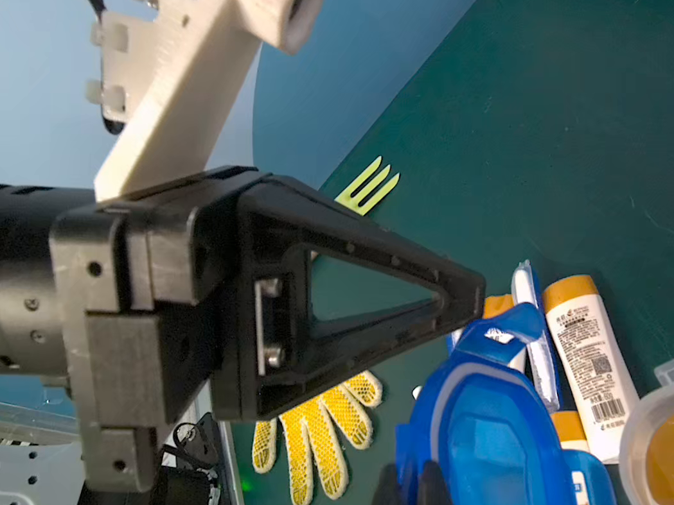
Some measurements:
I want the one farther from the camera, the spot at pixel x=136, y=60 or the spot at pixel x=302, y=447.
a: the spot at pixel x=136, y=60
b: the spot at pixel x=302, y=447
b
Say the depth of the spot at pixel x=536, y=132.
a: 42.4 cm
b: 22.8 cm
a
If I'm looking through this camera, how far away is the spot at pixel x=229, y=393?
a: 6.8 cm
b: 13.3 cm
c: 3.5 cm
b
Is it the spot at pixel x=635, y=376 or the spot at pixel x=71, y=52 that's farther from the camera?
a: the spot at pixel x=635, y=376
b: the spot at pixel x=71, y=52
b
